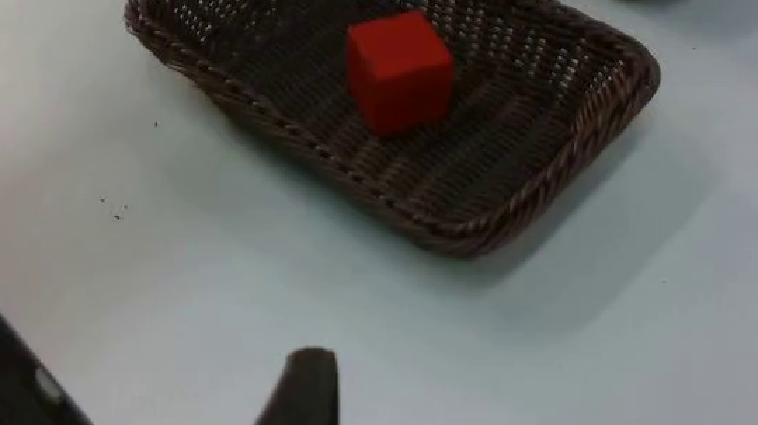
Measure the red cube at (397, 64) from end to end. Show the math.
Real size ≈ 6.7 cm
Edge pixels: (385, 18), (414, 125)
Apparent size = √((414 − 385)² + (125 − 18)²) = 111 px
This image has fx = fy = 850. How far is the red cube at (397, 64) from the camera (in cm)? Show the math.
Distance from the camera = focal length × real size ÷ apparent size = 850 × 6.7 ÷ 111 = 51.3 cm
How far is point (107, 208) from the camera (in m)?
0.51
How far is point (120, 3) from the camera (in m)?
0.64
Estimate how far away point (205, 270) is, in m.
0.48
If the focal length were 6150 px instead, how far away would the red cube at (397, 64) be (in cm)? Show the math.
Distance from the camera = focal length × real size ÷ apparent size = 6150 × 6.7 ÷ 111 = 371.2 cm
